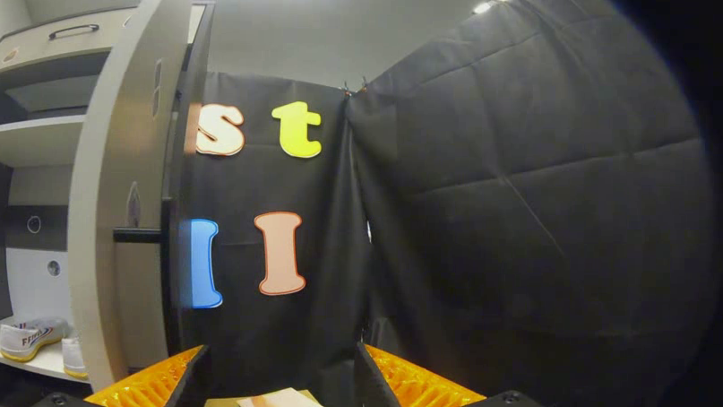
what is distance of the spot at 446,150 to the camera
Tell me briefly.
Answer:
The estimated depth of the spot at 446,150 from the camera is 749mm.
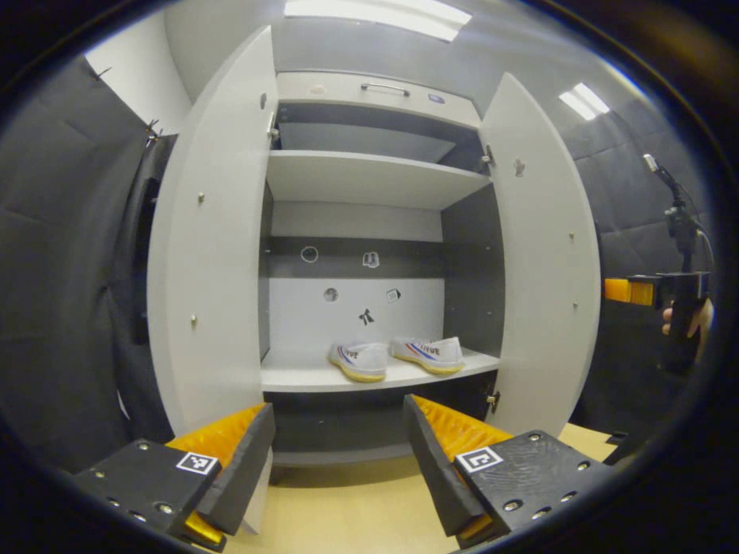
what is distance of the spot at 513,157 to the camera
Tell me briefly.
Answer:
The estimated depth of the spot at 513,157 from the camera is 433mm.
